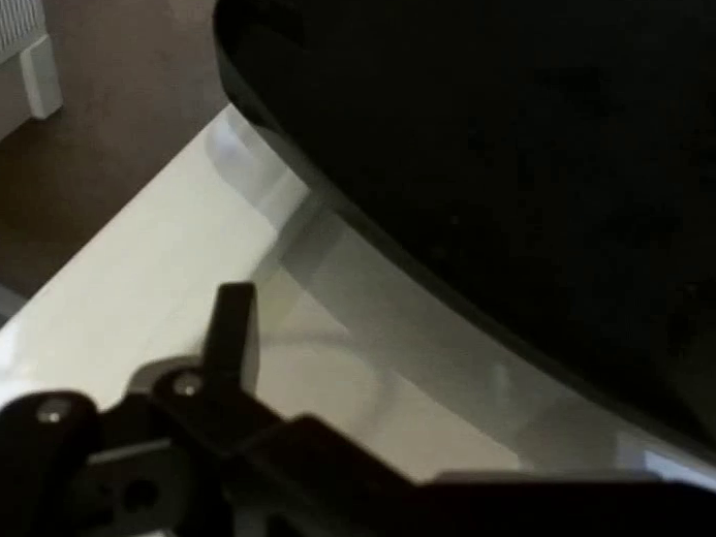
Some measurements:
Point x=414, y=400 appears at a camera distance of 0.24 meters.
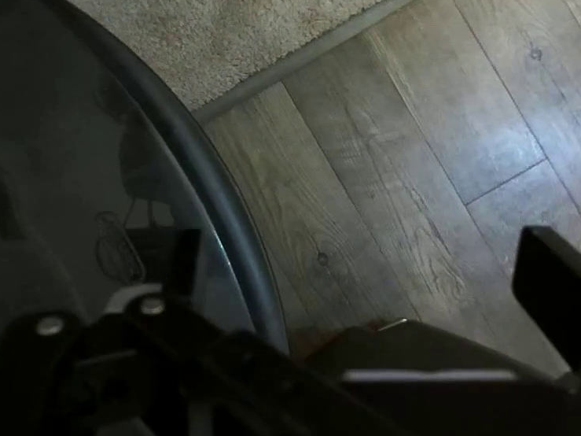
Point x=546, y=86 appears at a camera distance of 0.93 meters.
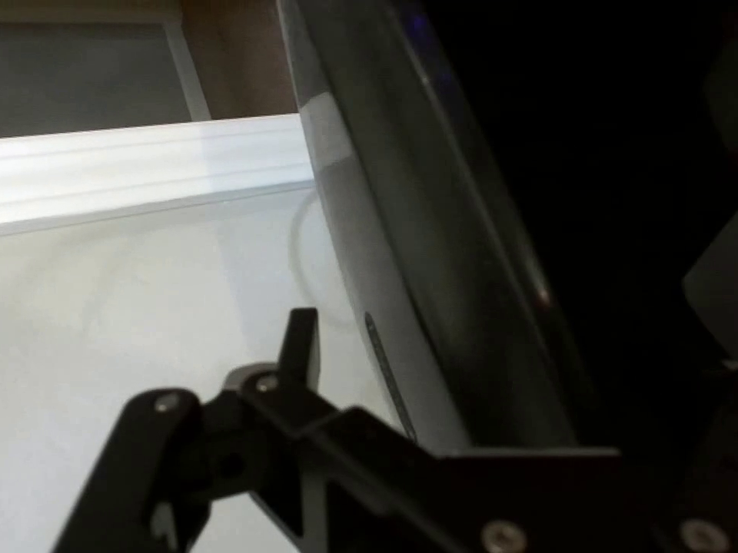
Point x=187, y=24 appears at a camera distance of 2.47 meters.
